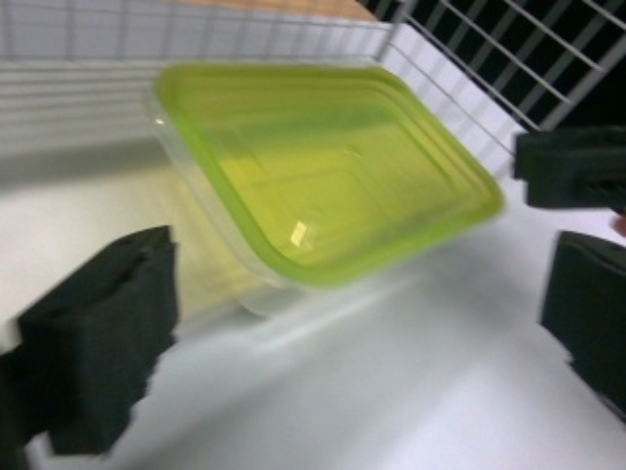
If I'm looking through this camera, how far away is the spot at pixel (x=290, y=179)?
I'd say 18.2 cm.
Depth estimate for the spot at pixel (x=153, y=235), please.
About 8.6 cm.
how much behind the spot at pixel (x=589, y=261) is the spot at pixel (x=298, y=96)
It's 12.7 cm deeper.
Roughly how much farther back than the spot at pixel (x=227, y=324) is the spot at pixel (x=409, y=104)?
It's 5.4 cm farther away.
Estimate the true distance between the spot at pixel (x=409, y=104) and the spot at pixel (x=290, y=179).
That's roughly 9.5 cm.
